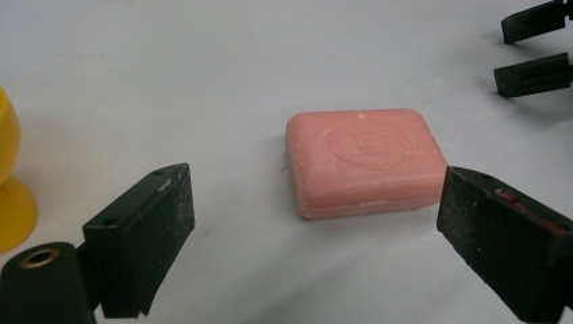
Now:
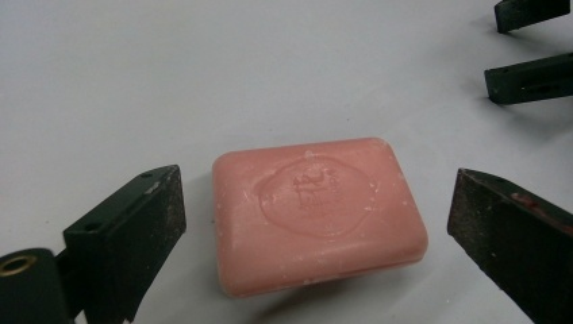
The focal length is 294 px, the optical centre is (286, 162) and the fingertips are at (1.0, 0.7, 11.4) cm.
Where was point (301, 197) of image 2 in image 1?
[358, 143]
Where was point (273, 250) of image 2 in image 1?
[341, 175]
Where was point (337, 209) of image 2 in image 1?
[385, 152]
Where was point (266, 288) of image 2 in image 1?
[334, 205]
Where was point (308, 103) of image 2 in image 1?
[350, 90]
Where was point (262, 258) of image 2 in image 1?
[333, 180]
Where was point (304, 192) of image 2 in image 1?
[360, 140]
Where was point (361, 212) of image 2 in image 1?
[403, 155]
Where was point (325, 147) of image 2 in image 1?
[373, 113]
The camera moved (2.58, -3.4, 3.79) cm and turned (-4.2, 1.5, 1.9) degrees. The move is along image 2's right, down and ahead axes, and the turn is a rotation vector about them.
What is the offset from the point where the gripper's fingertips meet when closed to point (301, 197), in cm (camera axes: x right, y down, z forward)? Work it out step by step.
Same point in image 1: (358, 143)
Lens distortion: small
Corrected for the turn = (358, 143) rotated by (4.2, -1.5, -1.9) degrees = (349, 119)
Parallax in y = 119 - 197 = -78 px
Pixels from centre = 119 - 162 = -43 px
Depth = (focal length × move down - pixels from centre × move ahead) / parallax = (294 × (-3.4) - (-43) × 3.79) / (-78) = (-999.6 - (-162.97)) / (-78) = -836.63 / (-78) = 10.7 cm
Right of the camera = (x - centre x) × depth / focal length = (301 - 286) × 10.7 / 294 = 0.5 cm
Down from the camera = (y - centre y) × depth / focal length = (197 - 162) × 10.7 / 294 = 1.3 cm
From the fingertips = (right, down, depth) - fingertips = (0.5, 1.3, 10.7) - (1.0, 0.7, 11.4) = (-0.5, 0.6, -0.7) cm
Between the fingers? yes
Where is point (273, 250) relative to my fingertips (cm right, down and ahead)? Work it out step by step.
Same point in image 1: (341, 175)
Lens distortion: small
Corrected for the turn = (341, 175) rotated by (4.2, -1.5, -1.9) degrees = (333, 152)
Parallax in y = 152 - 250 = -98 px
Pixels from centre = 152 - 162 = -10 px
Depth = (focal length × move down - pixels from centre × move ahead) / parallax = (294 × (-3.4) - (-10) × 3.79) / (-98) = (-999.6 - (-37.9)) / (-98) = -961.7 / (-98) = 9.8 cm
Right of the camera = (x - centre x) × depth / focal length = (273 - 286) × 9.8 / 294 = -0.4 cm
Down from the camera = (y - centre y) × depth / focal length = (250 - 162) × 9.8 / 294 = 2.9 cm
From the fingertips = (right, down, depth) - fingertips = (-0.4, 2.9, 9.8) - (1.0, 0.7, 11.4) = (-1.4, 2.2, -1.6) cm
Between the fingers? maybe
